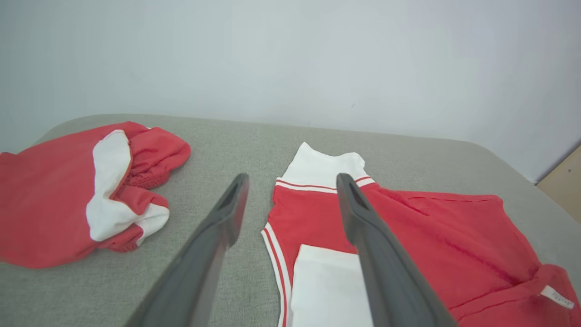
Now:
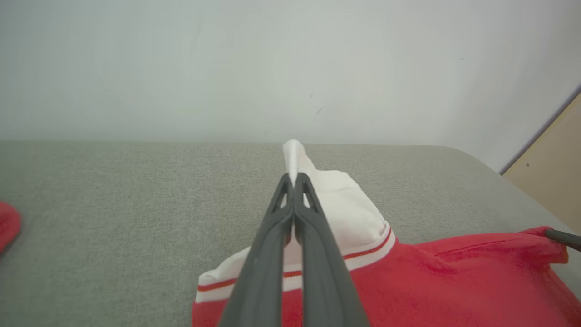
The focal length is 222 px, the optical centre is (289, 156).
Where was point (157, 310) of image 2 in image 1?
[256, 189]
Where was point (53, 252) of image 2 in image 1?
[206, 163]
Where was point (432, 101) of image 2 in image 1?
[456, 104]
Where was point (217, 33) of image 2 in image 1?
[279, 52]
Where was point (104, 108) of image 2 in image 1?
[203, 101]
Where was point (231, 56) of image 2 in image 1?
[287, 67]
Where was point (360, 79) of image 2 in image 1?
[386, 84]
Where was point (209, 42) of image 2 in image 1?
[273, 57]
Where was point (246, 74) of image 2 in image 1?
[297, 79]
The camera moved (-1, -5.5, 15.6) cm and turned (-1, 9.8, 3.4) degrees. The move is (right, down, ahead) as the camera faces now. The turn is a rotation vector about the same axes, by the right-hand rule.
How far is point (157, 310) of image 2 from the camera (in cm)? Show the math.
Same point in image 1: (256, 189)
Lens distortion: too large to triangulate
Estimated depth ≈ 13.7 cm
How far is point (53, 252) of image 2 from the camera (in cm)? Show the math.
Same point in image 1: (206, 163)
Lens distortion: too large to triangulate
Estimated depth ≈ 14.8 cm
